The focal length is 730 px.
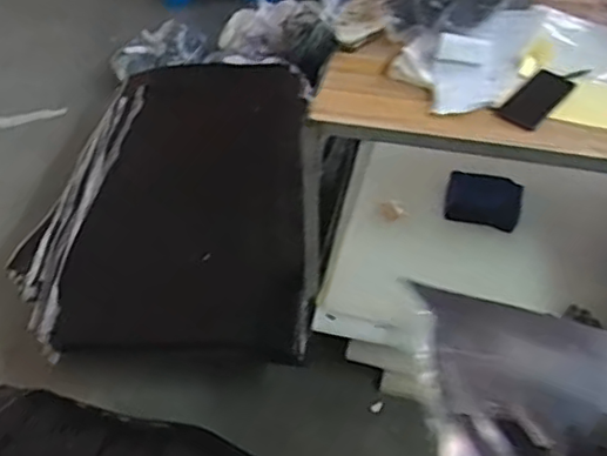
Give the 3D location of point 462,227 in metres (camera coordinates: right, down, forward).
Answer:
(0.362, -0.002, 1.711)

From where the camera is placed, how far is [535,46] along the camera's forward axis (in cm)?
139.1

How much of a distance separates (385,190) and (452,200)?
154 mm

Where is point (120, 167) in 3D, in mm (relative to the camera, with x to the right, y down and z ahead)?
(-438, -145, 1722)

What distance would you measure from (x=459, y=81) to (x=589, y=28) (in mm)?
360

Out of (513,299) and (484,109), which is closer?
(484,109)

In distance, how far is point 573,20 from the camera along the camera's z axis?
1502 mm

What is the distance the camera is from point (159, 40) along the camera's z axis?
8.047 feet

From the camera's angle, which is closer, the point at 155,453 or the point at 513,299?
the point at 155,453

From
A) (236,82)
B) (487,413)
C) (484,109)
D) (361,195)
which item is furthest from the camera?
(236,82)

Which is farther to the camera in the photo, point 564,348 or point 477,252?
point 477,252

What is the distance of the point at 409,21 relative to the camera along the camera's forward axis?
4.561 ft

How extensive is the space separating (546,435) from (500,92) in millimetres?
906

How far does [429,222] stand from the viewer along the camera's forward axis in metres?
1.719

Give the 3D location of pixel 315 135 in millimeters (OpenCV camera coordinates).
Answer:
(20, -164, 1304)

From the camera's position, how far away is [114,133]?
1906 millimetres

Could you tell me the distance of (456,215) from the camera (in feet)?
5.588

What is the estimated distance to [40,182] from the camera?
7.527 ft

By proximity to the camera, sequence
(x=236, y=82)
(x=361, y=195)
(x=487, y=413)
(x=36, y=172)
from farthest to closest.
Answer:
(x=36, y=172), (x=236, y=82), (x=361, y=195), (x=487, y=413)

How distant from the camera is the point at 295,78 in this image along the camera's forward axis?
2132 mm

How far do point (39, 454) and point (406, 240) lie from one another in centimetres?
92.2

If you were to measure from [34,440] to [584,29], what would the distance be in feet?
4.350

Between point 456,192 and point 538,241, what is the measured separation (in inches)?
8.51
